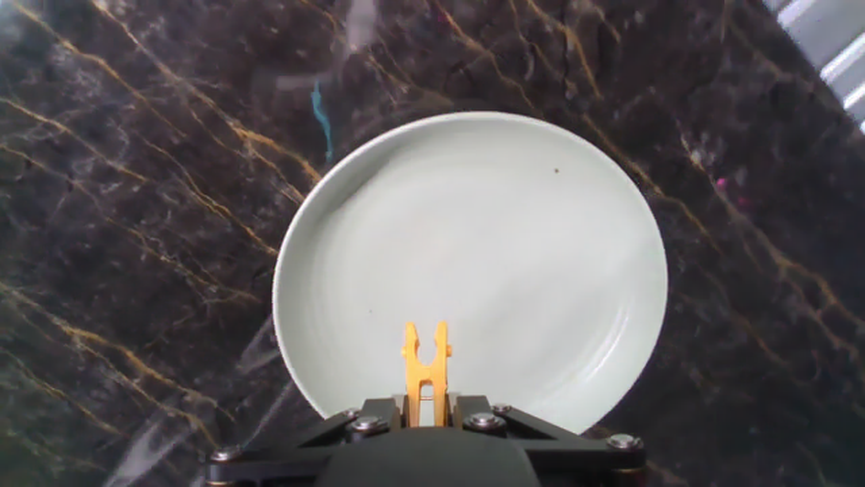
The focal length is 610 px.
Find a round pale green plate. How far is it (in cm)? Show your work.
Pixel: (472, 215)
Edge pixels: (280, 256), (668, 281)
Apparent size = √((668 - 280)² + (281 - 256)²) = 389 px
Actual size ≈ 19.1 cm
Depth = focal length · actual size / apparent size = 610 · 19.1 / 389 = 30.0 cm
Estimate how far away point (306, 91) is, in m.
0.29
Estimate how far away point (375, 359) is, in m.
0.34
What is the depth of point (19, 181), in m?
0.30
